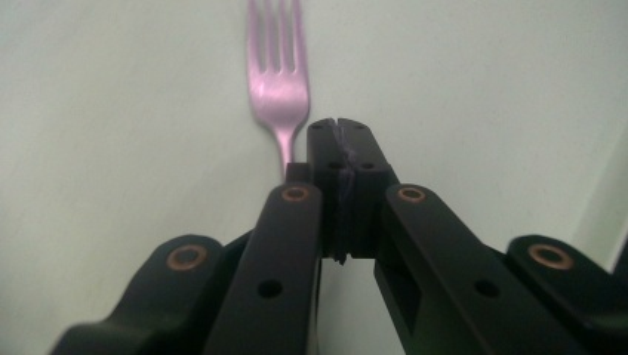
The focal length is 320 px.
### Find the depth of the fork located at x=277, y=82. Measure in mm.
128

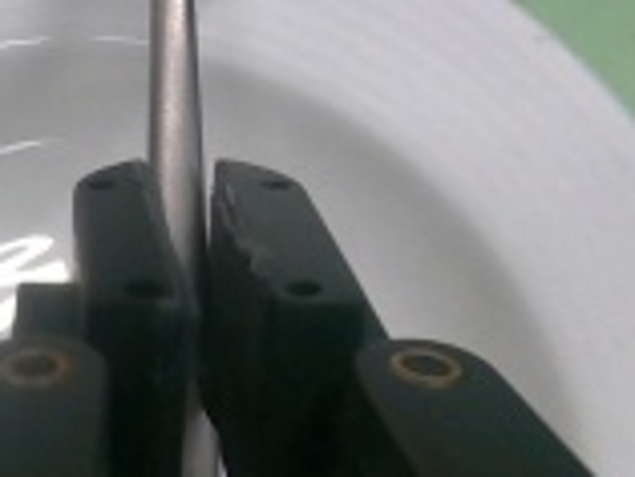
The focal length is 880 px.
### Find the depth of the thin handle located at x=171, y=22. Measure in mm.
121

